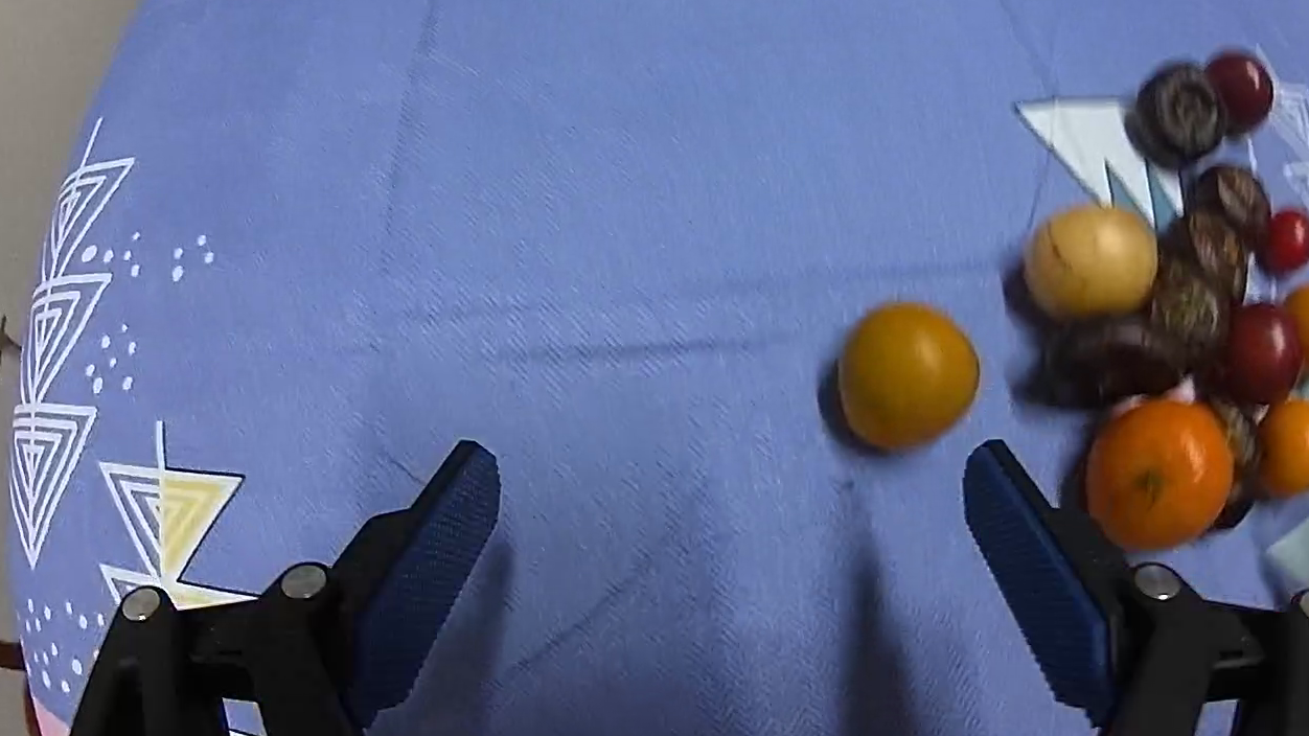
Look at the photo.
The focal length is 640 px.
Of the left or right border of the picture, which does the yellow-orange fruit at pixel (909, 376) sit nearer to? Right.
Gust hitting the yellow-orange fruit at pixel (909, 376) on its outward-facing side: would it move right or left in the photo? Left.
